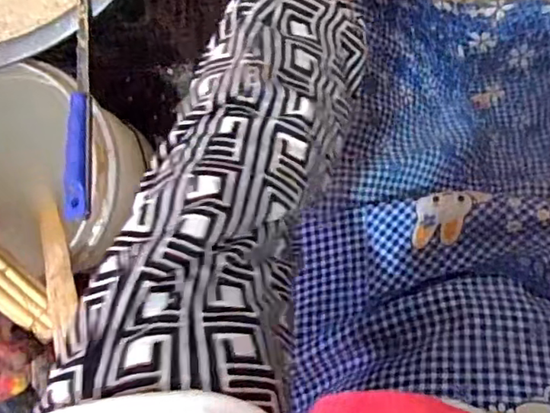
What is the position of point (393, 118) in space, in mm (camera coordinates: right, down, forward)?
(95, -70, 453)

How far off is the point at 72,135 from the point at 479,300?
0.374m

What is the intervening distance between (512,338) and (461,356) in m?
0.031

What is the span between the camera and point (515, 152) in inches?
18.80

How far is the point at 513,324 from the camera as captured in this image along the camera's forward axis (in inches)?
13.34

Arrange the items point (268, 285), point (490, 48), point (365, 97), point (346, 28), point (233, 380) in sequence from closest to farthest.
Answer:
point (233, 380), point (268, 285), point (346, 28), point (365, 97), point (490, 48)

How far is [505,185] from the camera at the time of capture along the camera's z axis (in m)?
0.449

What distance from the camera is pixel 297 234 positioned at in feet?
1.334

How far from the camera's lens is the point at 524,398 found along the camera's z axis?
313 millimetres

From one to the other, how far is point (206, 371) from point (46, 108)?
617 mm

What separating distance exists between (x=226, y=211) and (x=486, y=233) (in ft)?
0.742

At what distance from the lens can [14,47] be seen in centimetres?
60.1

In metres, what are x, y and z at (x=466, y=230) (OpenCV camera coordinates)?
(0.133, 0.017, 0.396)

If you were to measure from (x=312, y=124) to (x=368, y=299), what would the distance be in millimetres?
163

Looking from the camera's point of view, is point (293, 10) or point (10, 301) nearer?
point (293, 10)

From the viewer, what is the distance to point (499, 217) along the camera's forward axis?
0.389 meters

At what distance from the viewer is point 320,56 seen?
305 millimetres

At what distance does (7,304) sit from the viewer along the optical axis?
562mm

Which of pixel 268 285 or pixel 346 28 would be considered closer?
pixel 268 285

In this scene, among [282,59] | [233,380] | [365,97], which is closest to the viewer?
[233,380]

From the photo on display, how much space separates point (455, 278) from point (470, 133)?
0.496 ft

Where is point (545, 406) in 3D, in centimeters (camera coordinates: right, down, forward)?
(14.7, 10.8, 31.0)
